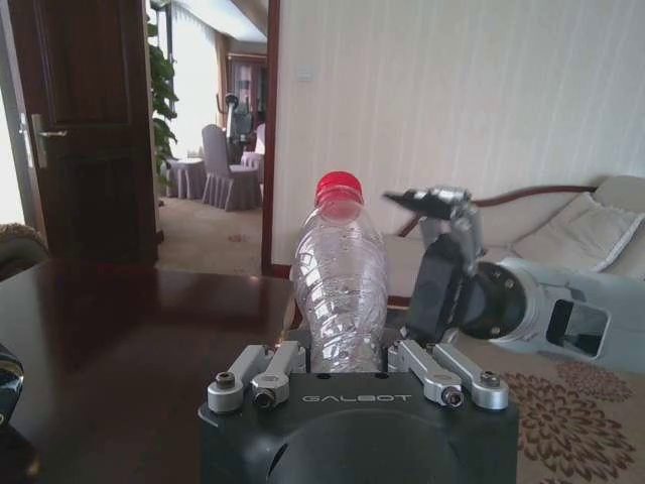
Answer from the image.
Prompt: What is the distance between the point at (209,76) and the point at (568,405), measured point to point, in metres? Number only.
Response: 4.92

Prompt: From the camera, how far is the point at (122,292), in metres? Number only.
Response: 0.64

Prompt: How far from the point at (89,42) is the point at (422,177), in metres? Number only.
Response: 1.97

Prompt: Roughly how much farther back than the point at (422,177) is the point at (214,222), in metres? Number only.
Response: 1.36

Prompt: What's the camera's distance to the point at (568,405), in metres? Number only.
Response: 1.73

